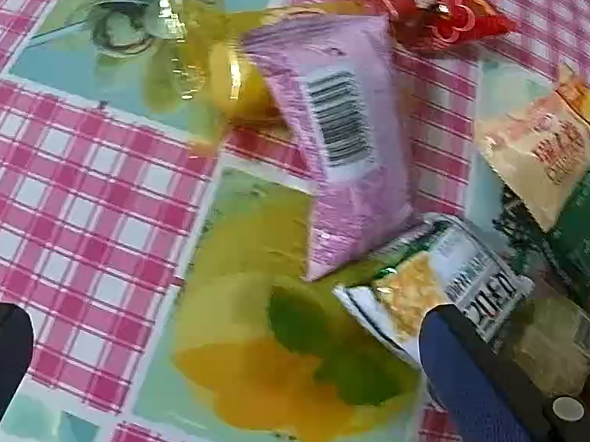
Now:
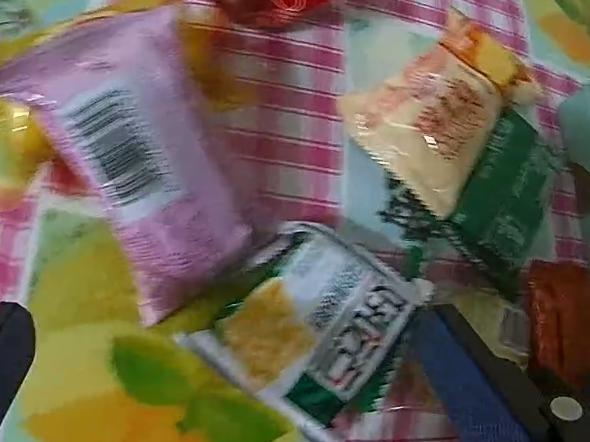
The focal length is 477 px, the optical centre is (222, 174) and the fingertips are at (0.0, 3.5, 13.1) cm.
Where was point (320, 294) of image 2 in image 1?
[456, 272]
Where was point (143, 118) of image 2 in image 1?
[363, 99]
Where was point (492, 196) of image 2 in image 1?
[582, 221]
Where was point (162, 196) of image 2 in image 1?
[365, 165]
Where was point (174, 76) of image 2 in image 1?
[386, 73]
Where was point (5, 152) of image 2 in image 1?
[209, 109]
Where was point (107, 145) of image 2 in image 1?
[332, 114]
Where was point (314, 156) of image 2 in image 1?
[448, 165]
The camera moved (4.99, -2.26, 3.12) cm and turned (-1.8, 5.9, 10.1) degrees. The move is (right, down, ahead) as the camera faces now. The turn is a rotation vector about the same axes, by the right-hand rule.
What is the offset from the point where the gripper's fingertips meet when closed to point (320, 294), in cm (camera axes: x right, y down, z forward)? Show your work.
Same point in image 1: (456, 272)
Lens distortion: too large to triangulate
Estimated depth: about 15.8 cm
Right of the camera: about 3.4 cm
Down from the camera: about 4.1 cm
From the fingertips = (right, down, depth) - fingertips = (3.4, 4.1, 15.8) - (0.0, 3.5, 13.1) = (3.4, 0.6, 2.7) cm
Between the fingers? no
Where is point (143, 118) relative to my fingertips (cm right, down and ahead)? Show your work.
Same point in image 1: (363, 99)
Lens distortion: small
Corrected for the turn = (363, 99) rotated by (1.8, -5.9, -10.1) degrees = (296, 67)
Parallax in x = 296 - 143 = 153 px
Pixels from centre = 296 - 222 = 74 px
Depth = (focal length * move right - pixels from centre * move ahead) / parallax = (477 * 4.99 - 74 * 3.12) / 153 = (2380.23 - 230.88) / 153 = 2149.35 / 153 = 14.0 cm
Right of the camera = (x - centre x) * depth / focal length = (143 - 222) * 14.0 / 477 = -2.3 cm
Down from the camera = (y - centre y) * depth / focal length = (118 - 174) * 14.0 / 477 = -1.6 cm
From the fingertips = (right, down, depth) - fingertips = (-2.3, -1.6, 14.0) - (0.0, 3.5, 13.1) = (-2.3, -5.1, 0.9) cm
Between the fingers? no
